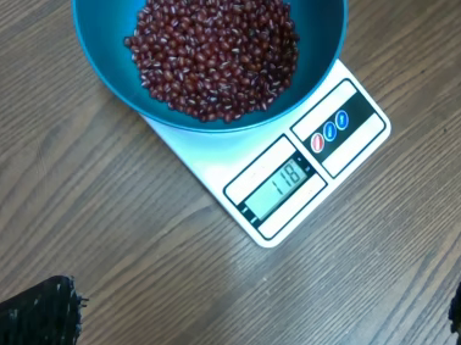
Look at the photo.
Along the approach direction, how far must the gripper still advance to reach the white scale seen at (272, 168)? Tell me briefly.
208 millimeters forward.
